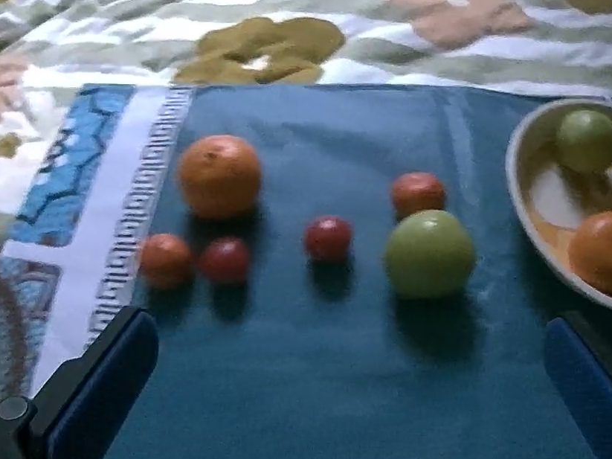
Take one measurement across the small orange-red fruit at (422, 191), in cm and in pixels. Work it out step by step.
Actual span ~ 3.7 cm
Edges: (390, 200), (443, 186)
Span in pixels = sqrt((443 - 390)**2 + (200 - 186)**2) = 55 px
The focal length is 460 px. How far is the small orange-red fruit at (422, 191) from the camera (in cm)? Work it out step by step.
Distance from the camera = focal length * actual span / span in pixels = 460 * 3.7 / 55 = 30.9 cm
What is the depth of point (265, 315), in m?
0.28
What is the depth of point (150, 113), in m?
0.39
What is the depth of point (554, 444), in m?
0.22
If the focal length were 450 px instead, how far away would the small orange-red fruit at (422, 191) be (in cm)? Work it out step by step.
Distance from the camera = focal length * actual span / span in pixels = 450 * 3.7 / 55 = 30.3 cm
